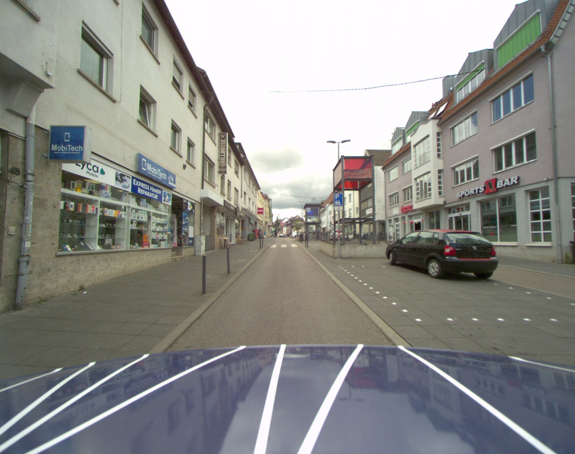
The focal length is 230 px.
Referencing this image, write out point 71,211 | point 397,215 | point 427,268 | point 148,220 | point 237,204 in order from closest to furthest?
point 71,211, point 427,268, point 148,220, point 237,204, point 397,215

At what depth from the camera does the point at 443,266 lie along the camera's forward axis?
21.1 feet

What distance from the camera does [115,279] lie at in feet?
20.6

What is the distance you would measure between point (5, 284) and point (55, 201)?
1.71 m

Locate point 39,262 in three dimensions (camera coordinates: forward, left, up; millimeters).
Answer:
(4294, 4759, -692)

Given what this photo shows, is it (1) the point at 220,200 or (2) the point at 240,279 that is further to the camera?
(1) the point at 220,200

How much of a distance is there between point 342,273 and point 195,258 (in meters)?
7.48

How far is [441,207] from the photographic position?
60.5 feet

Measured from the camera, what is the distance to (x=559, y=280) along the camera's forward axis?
768cm

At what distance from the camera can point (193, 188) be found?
1175cm

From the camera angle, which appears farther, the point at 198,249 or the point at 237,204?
the point at 237,204

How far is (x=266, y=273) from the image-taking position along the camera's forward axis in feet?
28.7

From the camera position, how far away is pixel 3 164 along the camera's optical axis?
377 cm

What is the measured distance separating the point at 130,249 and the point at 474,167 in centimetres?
1977

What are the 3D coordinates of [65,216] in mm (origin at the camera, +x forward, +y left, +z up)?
(4883, 4813, 230)

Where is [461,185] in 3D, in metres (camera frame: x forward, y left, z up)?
(16.31, -12.24, 2.89)

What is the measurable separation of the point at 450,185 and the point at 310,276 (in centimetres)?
1554

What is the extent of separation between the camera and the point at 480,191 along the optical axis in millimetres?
14547

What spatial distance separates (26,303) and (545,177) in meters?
18.8

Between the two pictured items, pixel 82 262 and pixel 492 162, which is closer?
pixel 82 262

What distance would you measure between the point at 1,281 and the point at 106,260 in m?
2.25

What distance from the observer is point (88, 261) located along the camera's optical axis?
539cm

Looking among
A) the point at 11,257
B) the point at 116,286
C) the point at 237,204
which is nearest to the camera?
the point at 11,257
